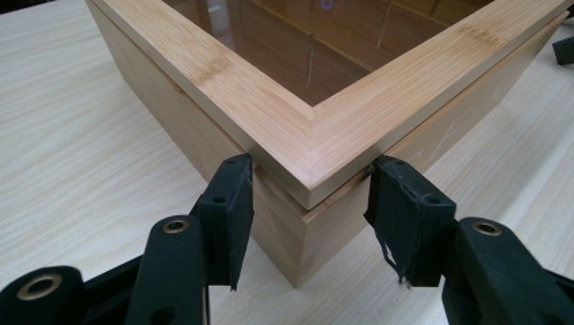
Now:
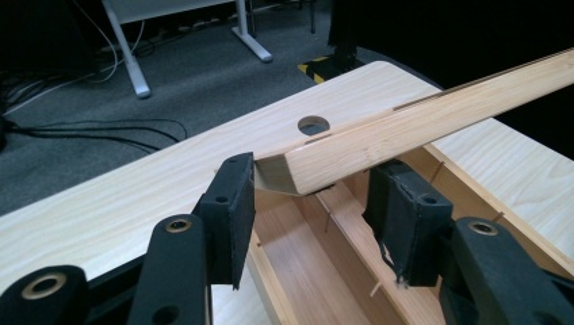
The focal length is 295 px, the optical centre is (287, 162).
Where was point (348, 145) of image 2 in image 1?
moved
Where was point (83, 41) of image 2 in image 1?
out of view
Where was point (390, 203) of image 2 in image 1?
on the gripper
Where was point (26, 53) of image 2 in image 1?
out of view
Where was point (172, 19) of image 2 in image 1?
out of view
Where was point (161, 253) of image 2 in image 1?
on the gripper
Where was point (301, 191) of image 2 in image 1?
moved
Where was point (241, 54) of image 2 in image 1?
out of view
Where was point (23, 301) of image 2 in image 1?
on the gripper
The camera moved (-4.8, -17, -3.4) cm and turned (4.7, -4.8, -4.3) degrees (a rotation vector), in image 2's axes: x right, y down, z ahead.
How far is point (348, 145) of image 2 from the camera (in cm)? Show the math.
In image 1: it moved, so can't triangulate
Estimated depth ≈ 9.1 cm
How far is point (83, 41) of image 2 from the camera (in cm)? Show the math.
In image 1: out of view, so can't triangulate
Estimated depth ≈ 148.8 cm
